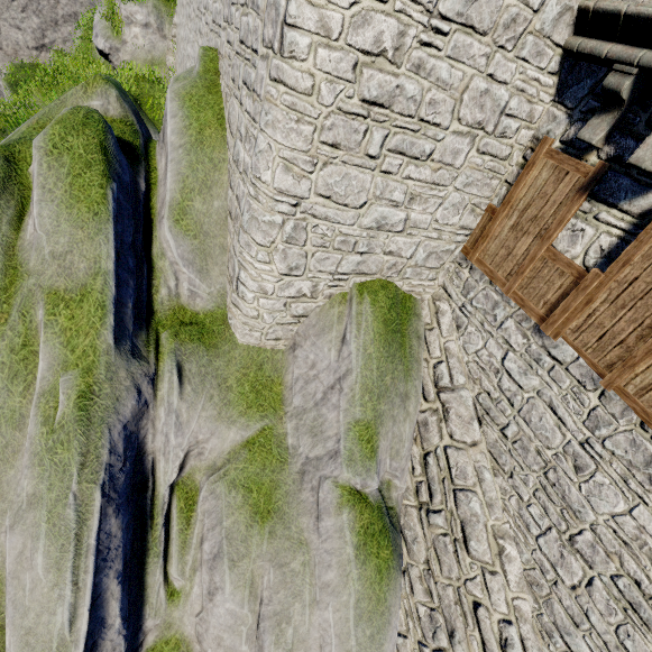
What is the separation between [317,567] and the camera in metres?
5.98

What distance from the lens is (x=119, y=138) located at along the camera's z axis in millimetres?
7161

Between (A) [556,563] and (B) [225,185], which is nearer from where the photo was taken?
(A) [556,563]

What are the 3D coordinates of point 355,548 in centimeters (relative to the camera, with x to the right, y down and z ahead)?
(47, 359, 577)

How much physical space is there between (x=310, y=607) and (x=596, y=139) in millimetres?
8205

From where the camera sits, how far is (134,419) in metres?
5.75

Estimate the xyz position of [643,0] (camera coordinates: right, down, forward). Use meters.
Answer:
(3.60, -3.69, 4.09)

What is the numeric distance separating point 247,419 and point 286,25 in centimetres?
594

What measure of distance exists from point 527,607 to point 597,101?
772 centimetres

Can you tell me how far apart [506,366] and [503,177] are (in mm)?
3232

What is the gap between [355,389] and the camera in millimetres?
6216

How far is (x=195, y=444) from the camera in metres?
6.68

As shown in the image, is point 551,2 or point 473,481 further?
point 473,481

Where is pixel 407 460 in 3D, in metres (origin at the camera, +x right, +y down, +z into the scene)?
(1.65, 2.71, 7.21)

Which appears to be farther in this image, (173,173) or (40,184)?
(173,173)

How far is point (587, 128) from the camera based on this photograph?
4.87 metres

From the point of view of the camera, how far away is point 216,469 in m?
6.83

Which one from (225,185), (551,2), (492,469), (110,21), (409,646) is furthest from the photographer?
(110,21)

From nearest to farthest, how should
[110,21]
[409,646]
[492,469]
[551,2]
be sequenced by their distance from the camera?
[551,2] < [492,469] < [409,646] < [110,21]

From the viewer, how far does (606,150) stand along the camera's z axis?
4.83 meters

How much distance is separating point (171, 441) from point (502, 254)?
6.66m

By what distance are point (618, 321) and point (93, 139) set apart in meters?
8.29

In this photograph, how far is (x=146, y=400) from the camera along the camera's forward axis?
595cm
